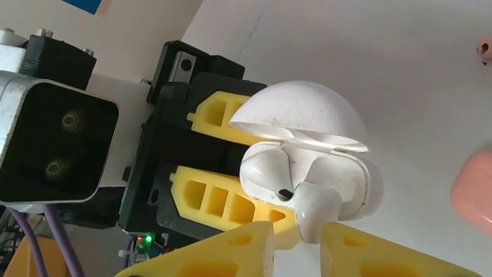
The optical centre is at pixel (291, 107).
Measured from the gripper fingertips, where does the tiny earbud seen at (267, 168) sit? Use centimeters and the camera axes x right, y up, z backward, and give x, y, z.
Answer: (-0.9, 1.5, -2.0)
